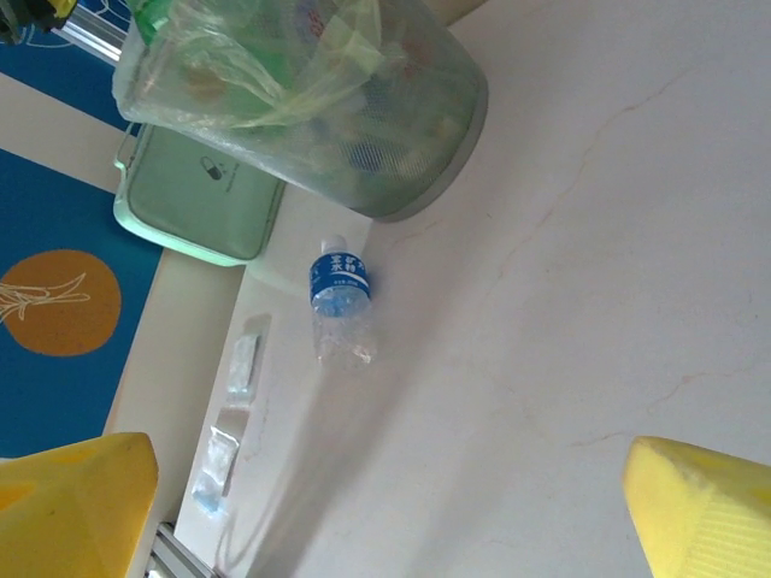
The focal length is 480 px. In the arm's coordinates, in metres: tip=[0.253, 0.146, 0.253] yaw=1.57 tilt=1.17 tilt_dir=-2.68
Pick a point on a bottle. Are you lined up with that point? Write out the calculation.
Bottle: pixel (343, 336)
Spot straight below the gripper: (735, 516)
Offset right in the image ≈ -0.278 m
Offset up in the image ≈ 0.172 m
Image right, in the arm's axes = (cos(yaw), sin(yaw)) = (cos(1.57), sin(1.57)) = (0.001, 1.000)
Image up, in the arm's axes = (-sin(yaw), cos(yaw)) = (-1.000, 0.001)
Move = offset right × image right + offset up × image up = -0.278 × (0.001, 1.000) + 0.172 × (-1.000, 0.001) = (-0.172, -0.278) m
Target = tip + move = (0.253, 0.146) + (-0.172, -0.278) = (0.081, -0.132) m
Length of the move = √((-0.172)² + (-0.278)²) = 0.327 m
Lined up (within 0.02 m)? 0.327 ≥ 0.02, so no
